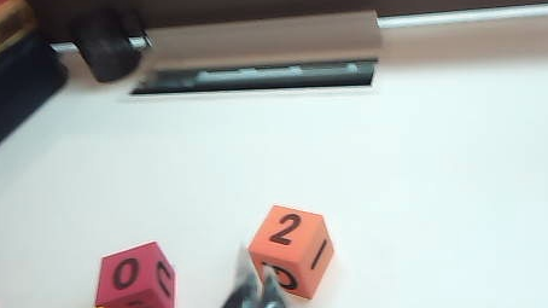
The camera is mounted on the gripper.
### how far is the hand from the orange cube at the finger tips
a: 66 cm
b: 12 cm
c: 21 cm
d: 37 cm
d: 37 cm

